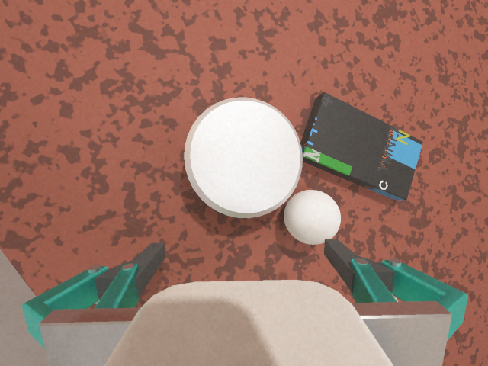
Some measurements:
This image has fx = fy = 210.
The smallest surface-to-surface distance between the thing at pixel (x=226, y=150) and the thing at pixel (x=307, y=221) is 6 millimetres.
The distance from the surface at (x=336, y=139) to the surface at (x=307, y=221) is 80 millimetres.
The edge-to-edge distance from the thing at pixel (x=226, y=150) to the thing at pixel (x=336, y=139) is 9 millimetres.
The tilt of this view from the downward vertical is 12 degrees.
